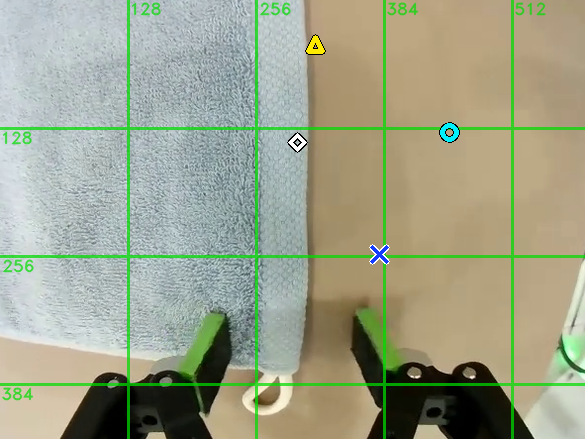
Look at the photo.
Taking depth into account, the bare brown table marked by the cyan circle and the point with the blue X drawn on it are 2.2 in apart.
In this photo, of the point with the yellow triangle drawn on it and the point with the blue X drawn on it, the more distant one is the point with the blue X drawn on it.
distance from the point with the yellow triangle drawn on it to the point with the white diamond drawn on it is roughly 1.4 in
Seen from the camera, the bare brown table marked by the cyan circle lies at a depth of 4.9 in.
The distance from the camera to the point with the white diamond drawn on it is 5.0 in.
